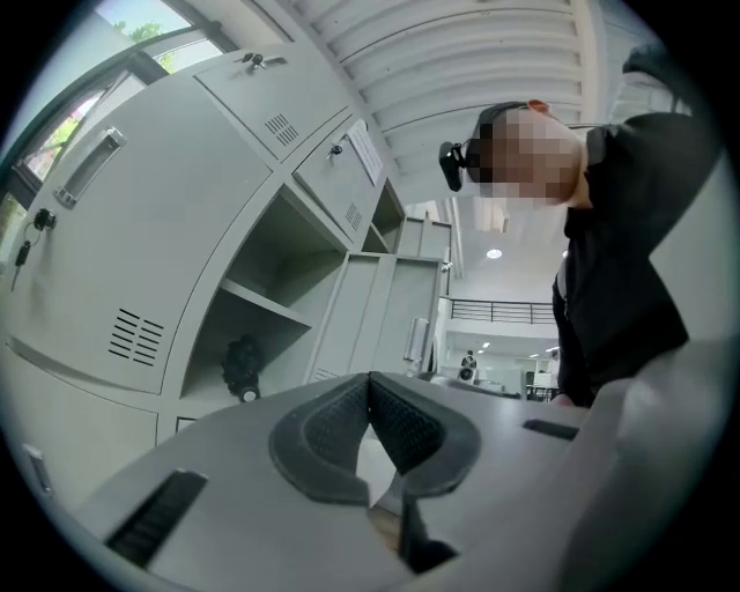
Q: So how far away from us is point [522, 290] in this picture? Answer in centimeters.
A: I'd estimate 455.8 centimeters.
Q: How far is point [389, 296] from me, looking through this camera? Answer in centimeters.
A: 41.3 centimeters.
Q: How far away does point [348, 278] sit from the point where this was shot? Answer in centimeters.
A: 46.4 centimeters or so.
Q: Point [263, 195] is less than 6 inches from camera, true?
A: Nope
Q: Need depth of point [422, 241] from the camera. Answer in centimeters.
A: Depth: 81.6 centimeters.
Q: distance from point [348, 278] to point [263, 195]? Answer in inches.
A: That's roughly 11.0 inches.
